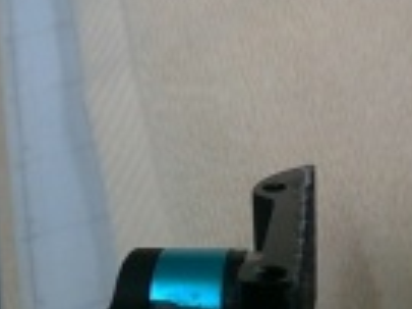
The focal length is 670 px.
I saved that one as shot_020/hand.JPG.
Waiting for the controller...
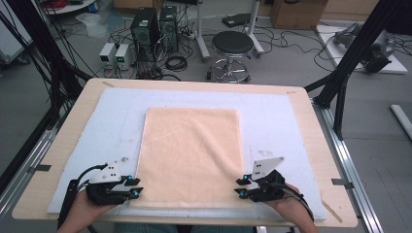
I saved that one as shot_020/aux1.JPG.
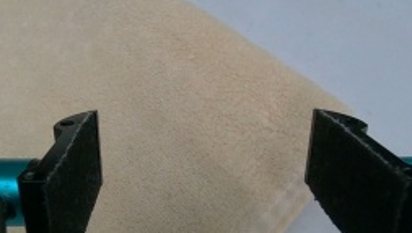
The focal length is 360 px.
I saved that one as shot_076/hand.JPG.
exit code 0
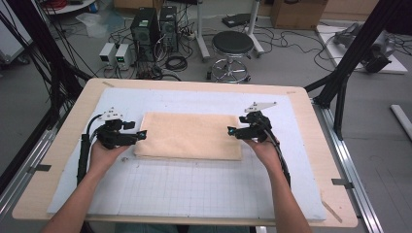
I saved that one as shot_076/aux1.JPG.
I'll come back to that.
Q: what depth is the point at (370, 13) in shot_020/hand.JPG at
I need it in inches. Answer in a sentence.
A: I'd estimate 6.5 inches.
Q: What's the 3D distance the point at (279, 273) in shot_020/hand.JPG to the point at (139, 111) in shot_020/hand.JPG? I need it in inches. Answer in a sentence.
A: They're about 3.7 inches apart.
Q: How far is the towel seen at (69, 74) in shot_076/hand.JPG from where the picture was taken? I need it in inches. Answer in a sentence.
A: Its depth is about 7.1 inches.
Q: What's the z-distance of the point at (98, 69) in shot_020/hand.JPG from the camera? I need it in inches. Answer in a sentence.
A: The point at (98, 69) in shot_020/hand.JPG sits about 6.8 inches away.
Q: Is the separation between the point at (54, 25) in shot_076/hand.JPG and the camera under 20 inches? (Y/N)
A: Y
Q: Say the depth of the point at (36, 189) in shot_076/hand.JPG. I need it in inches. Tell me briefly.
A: Estimated at 2.5 inches.
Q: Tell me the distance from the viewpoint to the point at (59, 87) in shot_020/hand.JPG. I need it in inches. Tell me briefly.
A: Close to 6.8 inches.
